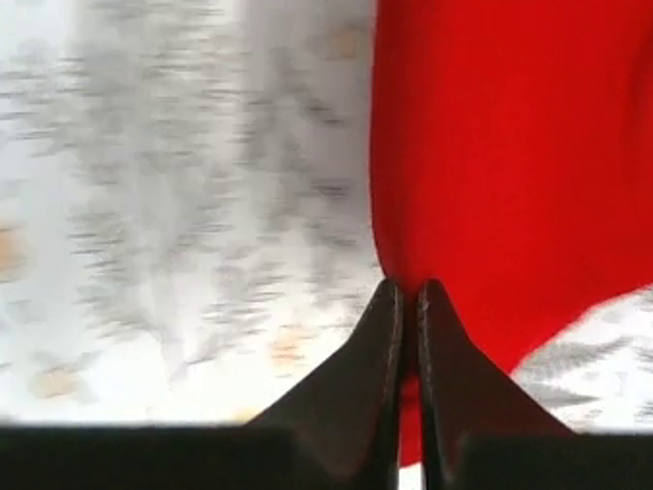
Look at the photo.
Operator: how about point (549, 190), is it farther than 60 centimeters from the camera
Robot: No
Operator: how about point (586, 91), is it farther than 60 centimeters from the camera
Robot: No
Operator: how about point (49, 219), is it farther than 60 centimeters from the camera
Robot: No
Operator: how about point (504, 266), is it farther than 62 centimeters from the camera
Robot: No
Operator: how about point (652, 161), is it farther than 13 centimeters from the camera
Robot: Yes
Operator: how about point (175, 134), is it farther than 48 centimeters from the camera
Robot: No
